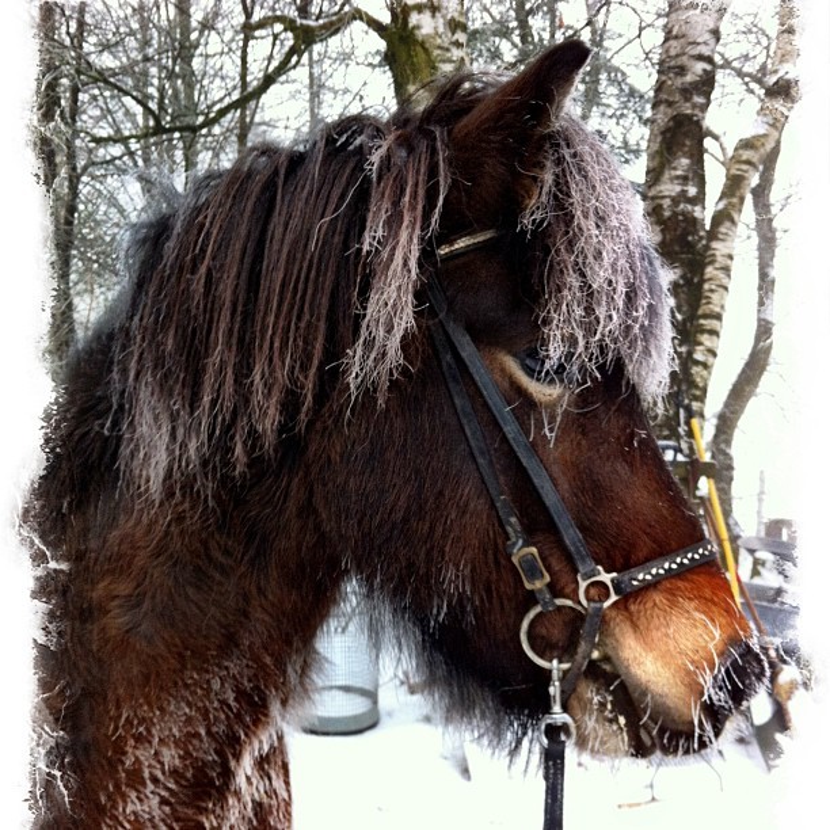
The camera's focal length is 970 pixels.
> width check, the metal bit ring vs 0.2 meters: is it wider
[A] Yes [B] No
[B]
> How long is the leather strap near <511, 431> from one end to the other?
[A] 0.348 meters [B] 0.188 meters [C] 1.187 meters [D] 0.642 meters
[A]
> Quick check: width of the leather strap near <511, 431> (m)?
0.016 meters.
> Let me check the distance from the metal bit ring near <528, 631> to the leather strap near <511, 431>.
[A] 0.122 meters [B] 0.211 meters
[B]
